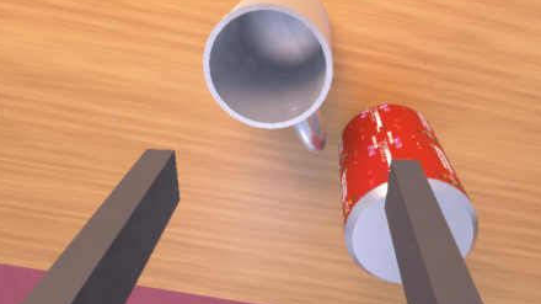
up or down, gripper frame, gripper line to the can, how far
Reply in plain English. A correction of 4.6 cm down.
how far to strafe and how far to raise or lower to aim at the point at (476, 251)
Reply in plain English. Just 15.3 cm right and 17.6 cm down.
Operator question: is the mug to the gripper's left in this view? Yep
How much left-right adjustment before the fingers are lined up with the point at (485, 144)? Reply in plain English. Probably 14.2 cm right.
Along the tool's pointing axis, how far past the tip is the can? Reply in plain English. The can is 7.8 cm ahead.
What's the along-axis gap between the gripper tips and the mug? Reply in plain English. Roughly 16.7 cm.
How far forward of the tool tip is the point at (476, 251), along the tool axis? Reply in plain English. Something like 17.4 cm.
